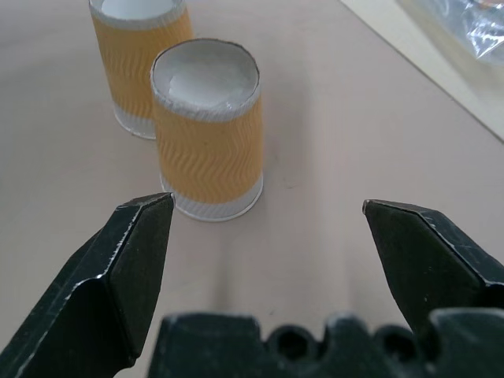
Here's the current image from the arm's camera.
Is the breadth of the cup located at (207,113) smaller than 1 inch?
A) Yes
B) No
B) No
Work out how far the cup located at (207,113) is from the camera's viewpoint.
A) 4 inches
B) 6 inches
B) 6 inches
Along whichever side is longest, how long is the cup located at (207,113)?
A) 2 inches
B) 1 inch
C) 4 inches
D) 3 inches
C) 4 inches
